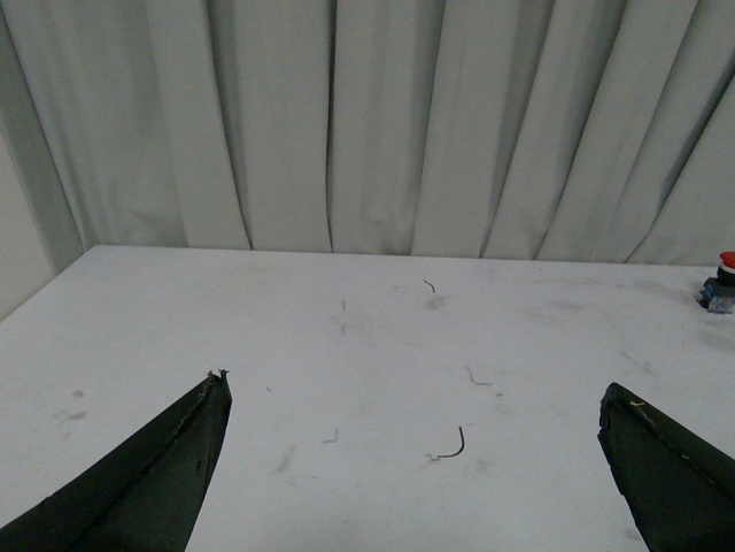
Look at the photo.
farther target (pixel column 416, row 404, pixel column 480, row 530)	Pixel column 416, row 404.
less depth (pixel column 524, row 460 vs pixel column 23, row 268)	Pixel column 524, row 460.
pixel column 549, row 405 camera distance	448 mm.
distance pixel column 153, row 124 to pixel column 480, row 530	577 mm.
estimated depth of pixel column 153, row 124	579 mm.
